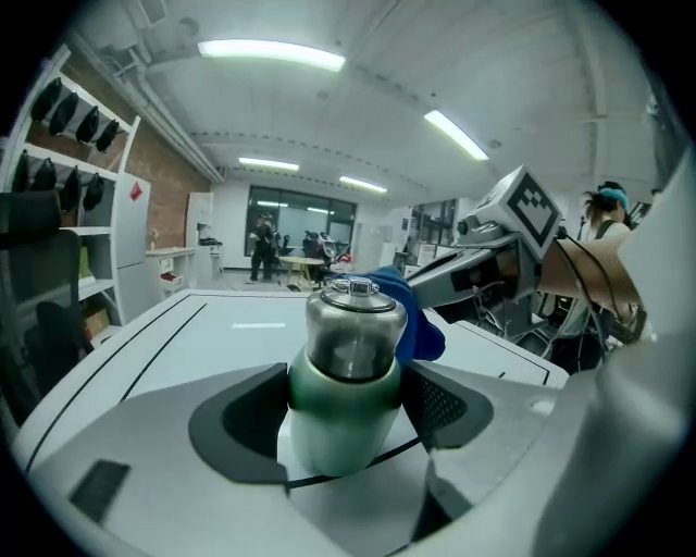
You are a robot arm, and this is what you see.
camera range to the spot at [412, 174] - 132.1 in
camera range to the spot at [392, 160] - 115.9 in
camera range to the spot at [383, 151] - 105.6 in
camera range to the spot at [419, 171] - 123.5 in
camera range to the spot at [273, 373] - 3.2 in
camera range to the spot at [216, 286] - 107.4 in
